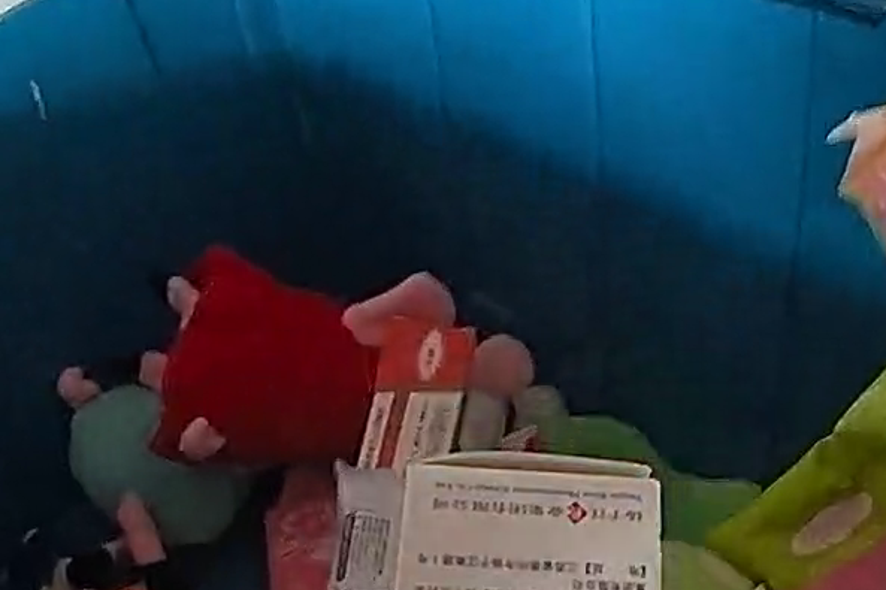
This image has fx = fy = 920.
To grasp the red plush seen at (x=269, y=362), the gripper must open about 9.8 centimetres.
The depth at the green plush seen at (x=194, y=504) is 46.3 centimetres.
Seen from the camera, the red plush seen at (x=269, y=362) lies at a depth of 41.4 centimetres.
